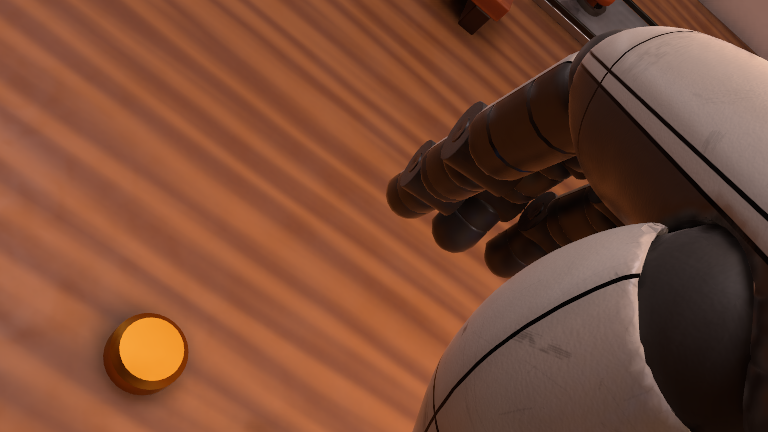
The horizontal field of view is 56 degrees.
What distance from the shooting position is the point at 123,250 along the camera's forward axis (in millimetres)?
435

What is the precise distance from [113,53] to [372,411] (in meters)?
0.298

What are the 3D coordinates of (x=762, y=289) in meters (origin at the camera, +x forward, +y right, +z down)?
(0.090, 0.047, 0.009)

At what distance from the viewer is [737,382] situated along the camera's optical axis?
92 mm

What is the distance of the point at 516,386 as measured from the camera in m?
0.107

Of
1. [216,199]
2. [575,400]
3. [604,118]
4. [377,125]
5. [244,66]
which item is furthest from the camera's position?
[377,125]

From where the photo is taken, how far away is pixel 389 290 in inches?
21.09

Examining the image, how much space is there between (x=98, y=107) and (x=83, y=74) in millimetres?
25

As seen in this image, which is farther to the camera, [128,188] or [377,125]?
[377,125]

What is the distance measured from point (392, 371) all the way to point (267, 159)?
17.6 centimetres

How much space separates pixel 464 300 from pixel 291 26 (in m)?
0.264

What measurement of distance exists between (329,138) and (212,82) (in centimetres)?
9.8

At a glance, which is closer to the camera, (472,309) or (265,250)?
(265,250)

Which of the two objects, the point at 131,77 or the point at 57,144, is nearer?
the point at 57,144

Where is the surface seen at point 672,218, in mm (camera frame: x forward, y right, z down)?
(112, 45, 0)

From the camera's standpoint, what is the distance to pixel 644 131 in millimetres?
125

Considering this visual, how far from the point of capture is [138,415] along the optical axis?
1.315 feet

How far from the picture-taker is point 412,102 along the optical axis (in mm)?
636

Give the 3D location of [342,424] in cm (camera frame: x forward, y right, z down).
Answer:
(46.9, -2.7, 13.6)

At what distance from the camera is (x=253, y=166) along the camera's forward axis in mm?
513

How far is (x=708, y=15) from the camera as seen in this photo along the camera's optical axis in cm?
109.7

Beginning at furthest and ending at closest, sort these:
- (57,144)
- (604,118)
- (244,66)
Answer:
(244,66) > (57,144) > (604,118)

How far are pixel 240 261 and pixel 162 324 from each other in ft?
0.260
